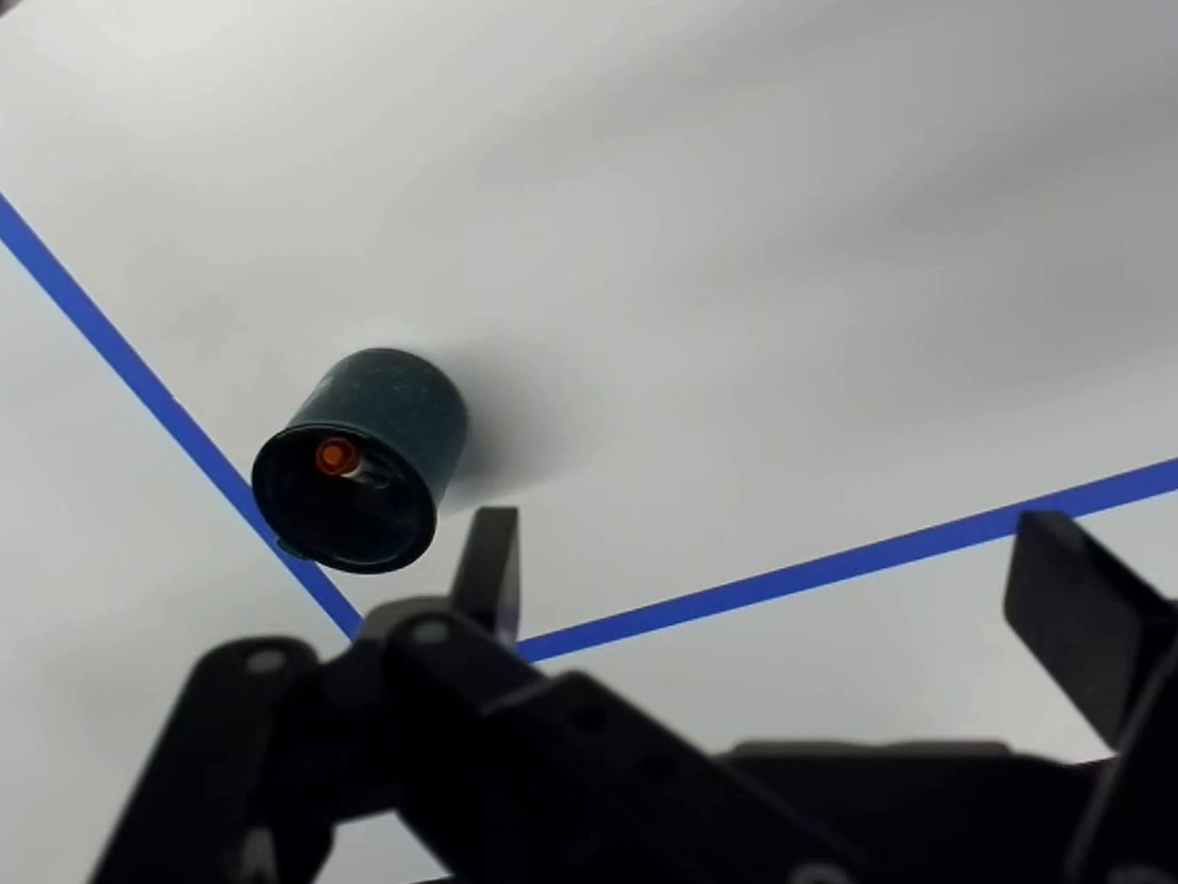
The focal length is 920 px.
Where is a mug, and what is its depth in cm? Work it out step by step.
Position in the image: (397, 403)
Edges: (321, 563), (396, 349)
Apparent size = √((396 - 321)² + (563 - 349)²) = 227 px
Physical size ≈ 13.2 cm
Depth = focal length · physical size / apparent size = 920 · 13.2 / 227 = 53.5 cm
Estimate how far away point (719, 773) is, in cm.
8.3
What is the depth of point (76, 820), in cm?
93.1
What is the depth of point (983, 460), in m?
0.541
